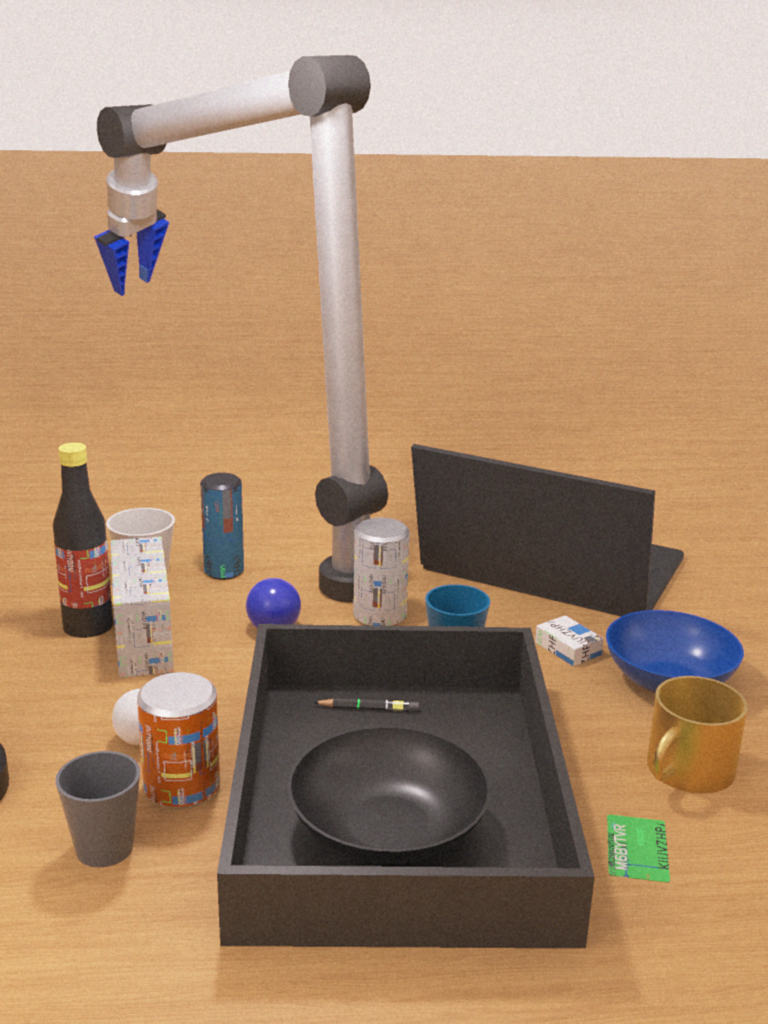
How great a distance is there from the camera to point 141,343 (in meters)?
2.56

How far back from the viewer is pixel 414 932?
968 millimetres

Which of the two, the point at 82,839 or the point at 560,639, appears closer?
the point at 82,839

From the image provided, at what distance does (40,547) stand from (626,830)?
90.9 cm

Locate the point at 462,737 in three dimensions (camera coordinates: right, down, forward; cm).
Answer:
(8.2, 23.6, 124.3)

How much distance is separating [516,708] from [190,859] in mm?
403

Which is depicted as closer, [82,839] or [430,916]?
[430,916]

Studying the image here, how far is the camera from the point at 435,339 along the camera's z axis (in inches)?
103.84

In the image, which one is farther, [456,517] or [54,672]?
[456,517]

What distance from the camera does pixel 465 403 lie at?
2.24 meters

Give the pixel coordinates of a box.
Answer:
(141, 607)

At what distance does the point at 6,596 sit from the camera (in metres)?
1.51

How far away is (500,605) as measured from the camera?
4.970ft

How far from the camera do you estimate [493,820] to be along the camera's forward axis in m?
1.12

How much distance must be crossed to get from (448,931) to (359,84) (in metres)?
0.89

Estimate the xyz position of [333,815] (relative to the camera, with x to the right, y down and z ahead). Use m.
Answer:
(-0.047, 0.284, 1.113)

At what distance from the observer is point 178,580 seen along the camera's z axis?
1.56 meters

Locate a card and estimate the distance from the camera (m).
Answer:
[637,848], 1.092 m

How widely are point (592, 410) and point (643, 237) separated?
174.8 cm
